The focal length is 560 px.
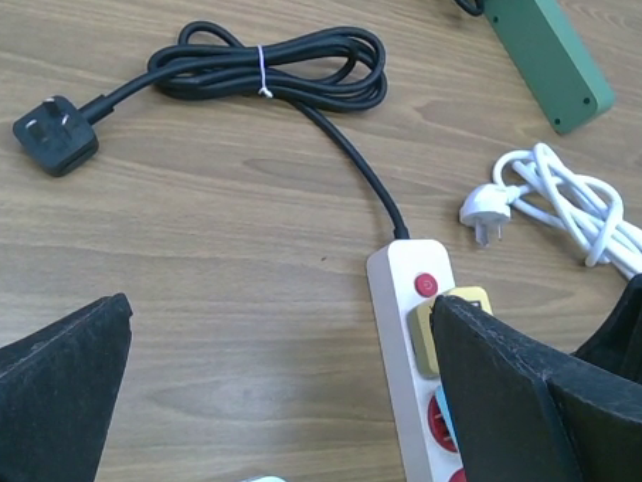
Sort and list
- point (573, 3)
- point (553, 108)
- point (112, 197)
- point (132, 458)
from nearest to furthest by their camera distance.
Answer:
point (132, 458), point (112, 197), point (553, 108), point (573, 3)

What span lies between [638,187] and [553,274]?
6.28 inches

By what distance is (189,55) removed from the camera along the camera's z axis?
1.141 feet

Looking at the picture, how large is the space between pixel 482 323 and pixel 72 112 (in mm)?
262

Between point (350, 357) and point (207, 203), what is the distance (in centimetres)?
12.9

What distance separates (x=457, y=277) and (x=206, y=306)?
18.1 centimetres

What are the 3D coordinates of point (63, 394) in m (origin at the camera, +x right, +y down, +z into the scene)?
(-0.051, 0.030, 0.107)

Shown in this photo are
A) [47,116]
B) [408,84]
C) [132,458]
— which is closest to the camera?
[132,458]

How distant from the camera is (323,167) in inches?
15.13

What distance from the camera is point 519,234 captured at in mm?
435

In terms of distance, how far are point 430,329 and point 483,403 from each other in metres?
0.20

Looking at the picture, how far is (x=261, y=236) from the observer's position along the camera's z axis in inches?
13.63

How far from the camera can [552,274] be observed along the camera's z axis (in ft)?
1.42

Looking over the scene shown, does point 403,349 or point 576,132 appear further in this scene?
point 576,132

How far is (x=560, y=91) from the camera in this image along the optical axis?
48.3cm

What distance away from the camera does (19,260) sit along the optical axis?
0.932 ft

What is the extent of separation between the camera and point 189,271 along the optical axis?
1.048 ft

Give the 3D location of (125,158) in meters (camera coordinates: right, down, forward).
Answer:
(-0.117, -0.050, 0.329)

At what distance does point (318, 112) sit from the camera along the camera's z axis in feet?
1.29

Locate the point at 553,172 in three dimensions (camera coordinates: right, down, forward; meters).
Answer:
(0.182, -0.054, 0.439)

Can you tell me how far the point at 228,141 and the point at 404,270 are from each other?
140 millimetres

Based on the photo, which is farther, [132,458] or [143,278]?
[143,278]

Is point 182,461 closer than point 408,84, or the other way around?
point 182,461
